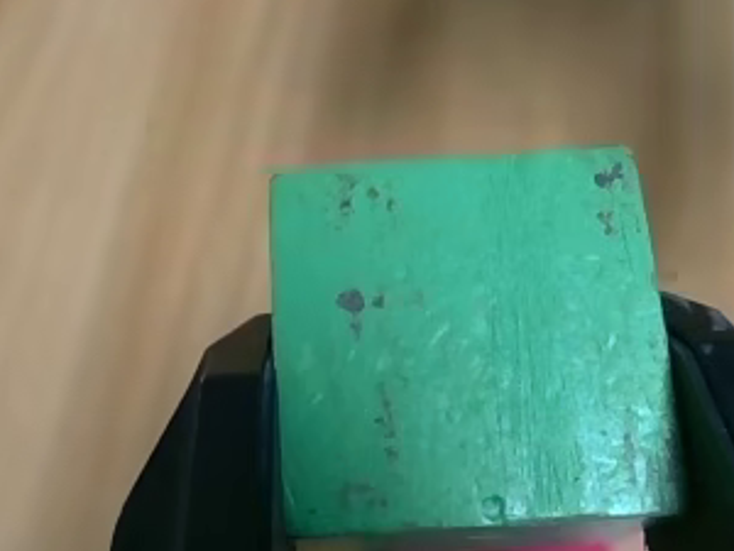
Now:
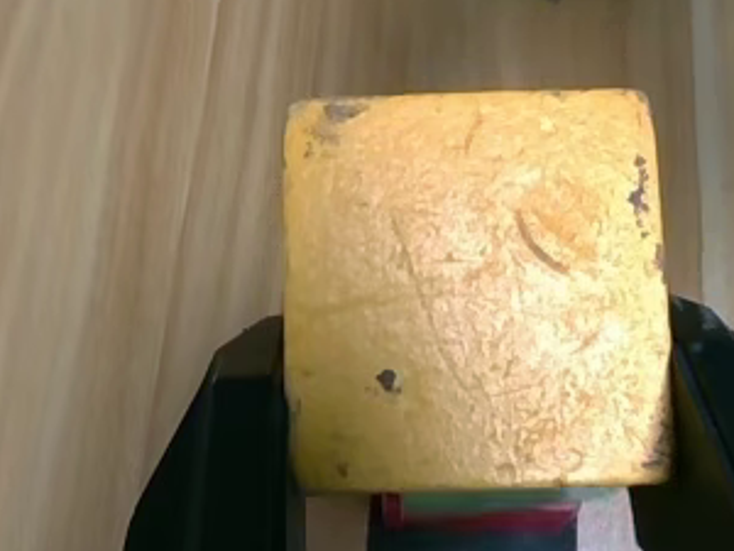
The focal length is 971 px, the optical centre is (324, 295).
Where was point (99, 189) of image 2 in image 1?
[109, 221]
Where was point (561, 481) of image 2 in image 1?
moved
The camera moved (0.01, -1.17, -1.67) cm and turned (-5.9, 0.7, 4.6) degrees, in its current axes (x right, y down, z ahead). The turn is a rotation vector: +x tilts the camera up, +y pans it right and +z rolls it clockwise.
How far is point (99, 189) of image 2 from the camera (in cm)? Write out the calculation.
Match in image 1: (109, 221)
Lens distortion: small
Corrected for the turn = (109, 221) rotated by (5.9, -0.7, -4.6) degrees = (84, 137)
Parallax in y = 137 − 189 = -52 px
Pixels from centre = 137 − 295 = -158 px
Depth = (focal length × move down − pixels from centre × move ahead) ÷ parallax = (971 × (-1.17) − (-158) × (-1.67)) ÷ (-52) = (-1136.07 − 263.86) ÷ (-52) = -1399.93 ÷ (-52) = 26.9 cm
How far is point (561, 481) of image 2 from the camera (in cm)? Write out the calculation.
Match in image 1: it moved, so can't triangulate
Estimated depth ≈ 9.9 cm
